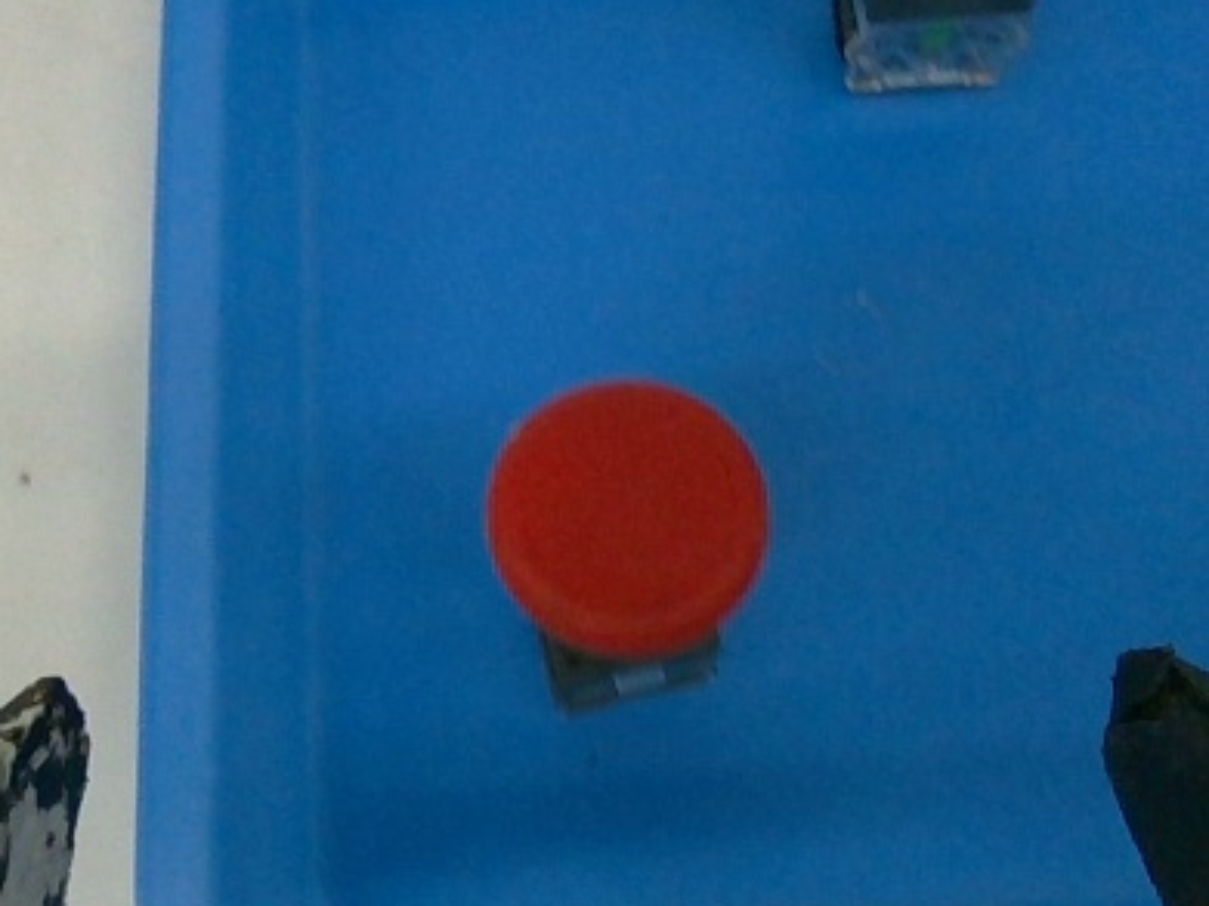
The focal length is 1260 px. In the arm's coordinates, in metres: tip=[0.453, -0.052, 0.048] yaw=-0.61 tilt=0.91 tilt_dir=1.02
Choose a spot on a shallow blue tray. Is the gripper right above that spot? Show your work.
Shallow blue tray: pixel (227, 282)
Going straight down, the gripper lands at: (621, 837)
Gap right in the image ≈ -0.067 m
Gap up in the image ≈ 0.102 m
Image right, in the arm's axes = (cos(yaw), sin(yaw)) = (cos(-0.61), sin(-0.61)) = (0.820, -0.573)
Image up, in the arm's axes = (-sin(yaw), cos(yaw)) = (0.573, 0.820)
Move = gap right · image right + gap up · image up = -0.067 · (0.820, -0.573) + 0.102 · (0.573, 0.820) = (0.004, 0.122) m
New position = tip + move = (0.453, -0.052) + (0.004, 0.122) = (0.457, 0.070) m
Distance to move = √(0.004² + 0.122²) = 0.122 m
Lined up (within 0.02 m)? 0.122 ≥ 0.02, so no
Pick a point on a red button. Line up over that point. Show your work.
Red button: pixel (626, 514)
Going straight down, the gripper lands at: (621, 837)
Gap right in the image ≈ 0.004 m
Gap up in the image ≈ 0.037 m
Image right, in the arm's axes = (cos(yaw), sin(yaw)) = (cos(-0.61), sin(-0.61)) = (0.820, -0.573)
Image up, in the arm's axes = (-sin(yaw), cos(yaw)) = (0.573, 0.820)
Move = gap right · image right + gap up · image up = 0.004 · (0.820, -0.573) + 0.037 · (0.573, 0.820) = (0.024, 0.028) m
New position = tip + move = (0.453, -0.052) + (0.024, 0.028) = (0.477, -0.024) m
Distance to move = √(0.024² + 0.028²) = 0.037 m
Lined up before the move (within 0.02 m)? 0.037 ≥ 0.02, so no
